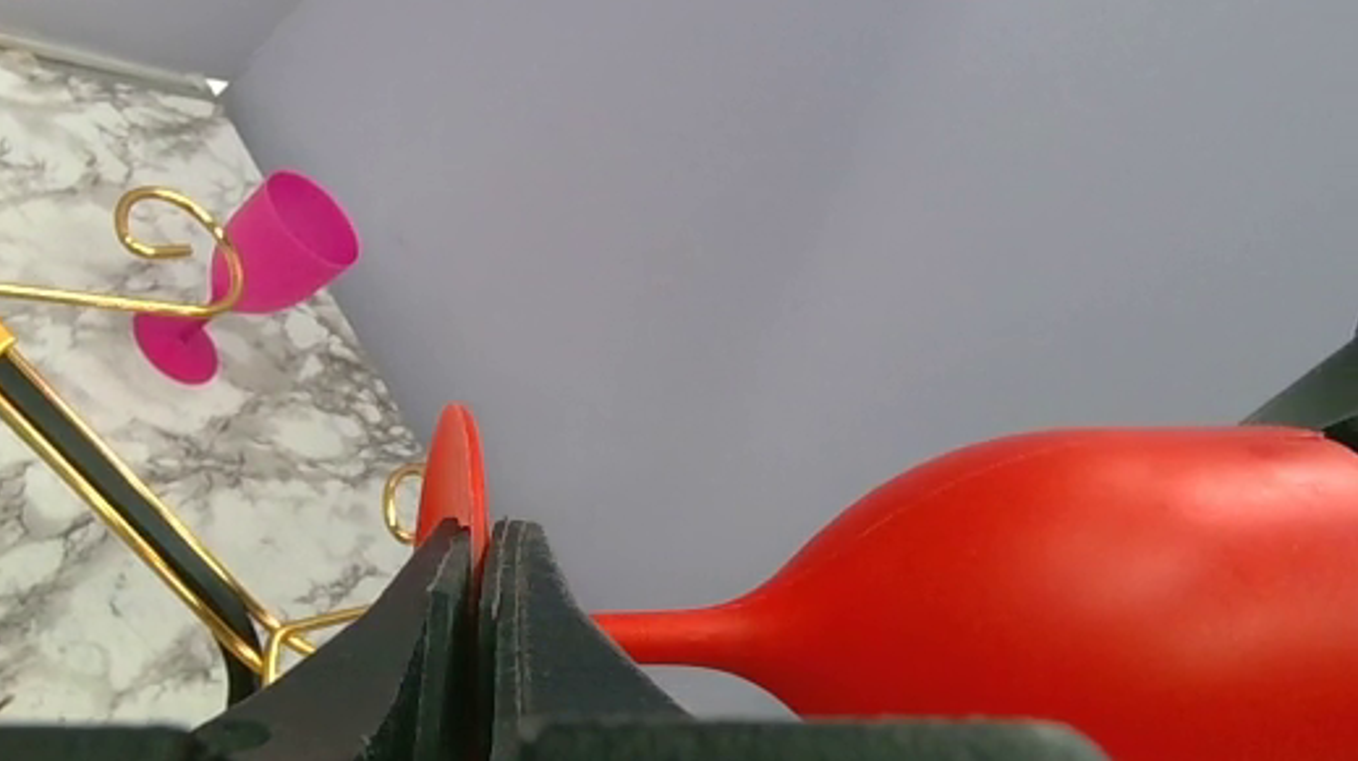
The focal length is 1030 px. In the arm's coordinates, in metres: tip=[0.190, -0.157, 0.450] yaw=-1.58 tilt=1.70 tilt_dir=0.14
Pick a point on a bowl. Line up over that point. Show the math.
Bowl: pixel (1102, 639)
Spot straight below the gripper: below the picture
Error right in the picture ≈ 0.080 m
Error up in the picture ≈ -0.003 m
Picture right, in the arm's axes = (cos(yaw), sin(yaw)) = (cos(-1.58), sin(-1.58)) = (-0.009, -1.000)
Picture up, in the arm's axes = (-sin(yaw), cos(yaw)) = (1.000, -0.009)
Move = error right · picture right + error up · picture up = 0.080 · (-0.009, -1.000) + (-0.003) · (1.000, -0.009) = (-0.004, -0.080) m
Target = tip + move = (0.190, -0.157) + (-0.004, -0.080) = (0.186, -0.237) m
Length of the move = √((-0.004)² + (-0.080)²) = 0.080 m
Lined up before moving (within 0.02 m)? 0.080 ≥ 0.02, so no
